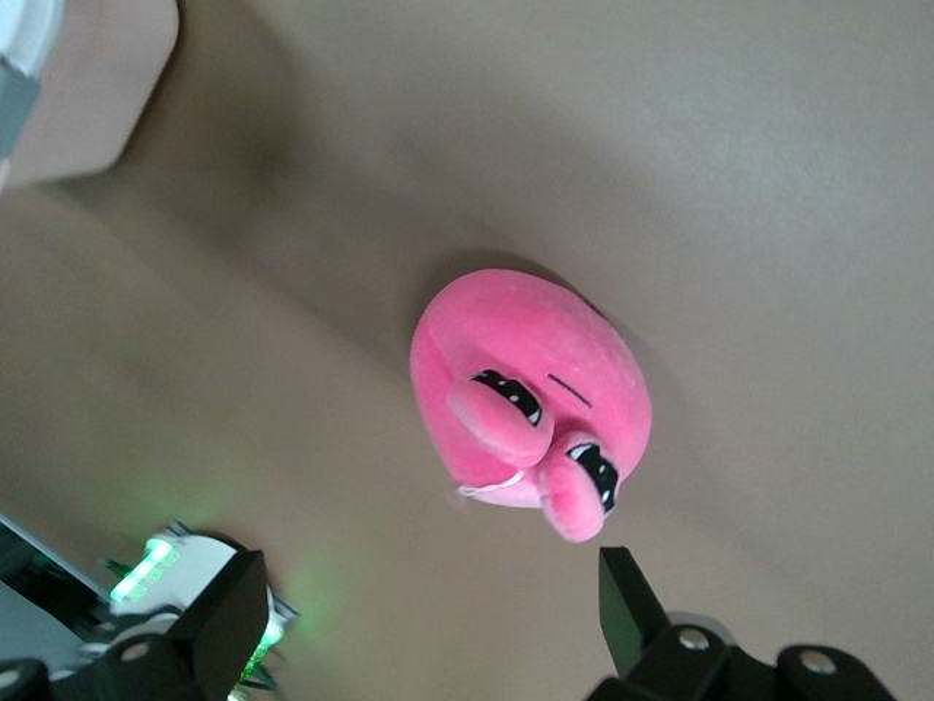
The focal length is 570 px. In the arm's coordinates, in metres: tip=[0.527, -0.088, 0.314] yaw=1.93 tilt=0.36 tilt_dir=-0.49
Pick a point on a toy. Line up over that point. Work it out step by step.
Toy: at (533, 395)
Where the gripper would land: (539, 337)
Error right in the image ≈ 0.002 m
Error up in the image ≈ -0.022 m
Image right, in the arm's axes = (cos(yaw), sin(yaw)) = (cos(1.93), sin(1.93)) = (-0.352, 0.936)
Image up, in the arm's axes = (-sin(yaw), cos(yaw)) = (-0.936, -0.352)
Move = error right × image right + error up × image up = 0.002 × (-0.352, 0.936) + (-0.022) × (-0.936, -0.352) = (0.020, 0.010) m
Target = tip + move = (0.527, -0.088) + (0.020, 0.010) = (0.547, -0.078) m
Length of the move = √(0.020² + 0.010²) = 0.022 m
Lined up already (within 0.02 m)? 0.022 ≥ 0.02, so no
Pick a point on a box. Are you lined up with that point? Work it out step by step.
Box: at (72, 72)
Where the gripper would land: (539, 337)
Error right in the image ≈ -0.312 m
Error up in the image ≈ 0.163 m
Image right, in the arm's axes = (cos(yaw), sin(yaw)) = (cos(1.93), sin(1.93)) = (-0.352, 0.936)
Image up, in the arm's axes = (-sin(yaw), cos(yaw)) = (-0.936, -0.352)
Move = error right × image right + error up × image up = -0.312 × (-0.352, 0.936) + 0.163 × (-0.936, -0.352) = (-0.043, -0.349) m
Target = tip + move = (0.527, -0.088) + (-0.043, -0.349) = (0.484, -0.437) m
Length of the move = √((-0.043)² + (-0.349)²) = 0.352 m
Lined up (within 0.02 m)? 0.352 ≥ 0.02, so no
